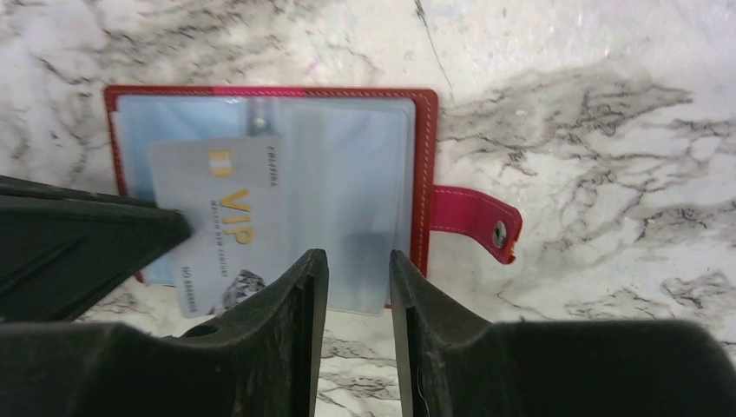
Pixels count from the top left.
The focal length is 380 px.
The surface at <379, 209> lies at roughly 17 cm from the camera.
The surface at <319, 98> has a depth from the camera of 16 cm.
Between the surface at <546, 162> and the surface at <379, 209>, the distance is 7 cm.
Of the surface at <546, 162> and the surface at <318, 272>, the more distant from the viewpoint is the surface at <546, 162>.
The surface at <576, 241> appears at a camera distance of 17 cm.
As far as I can tell, the surface at <625, 152> is 15 cm from the camera.
Seen from the camera, the surface at <460, 179> lies at a depth of 17 cm.
